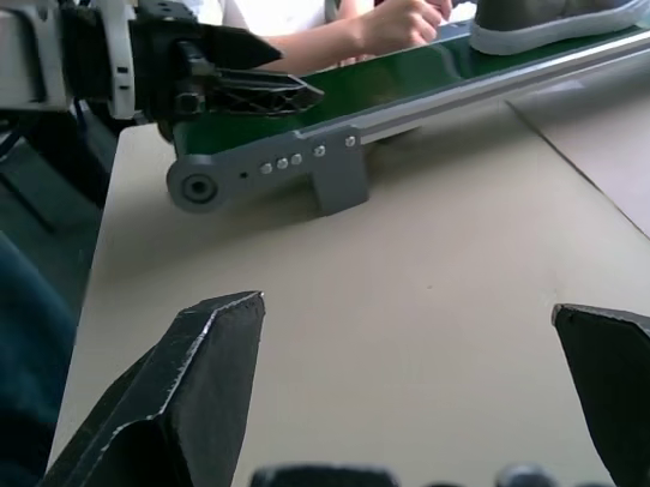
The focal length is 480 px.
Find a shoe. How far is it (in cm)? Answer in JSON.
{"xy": [507, 26], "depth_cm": 35.3}
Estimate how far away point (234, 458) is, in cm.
7.8
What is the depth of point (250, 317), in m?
0.09
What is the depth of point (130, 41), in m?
0.25
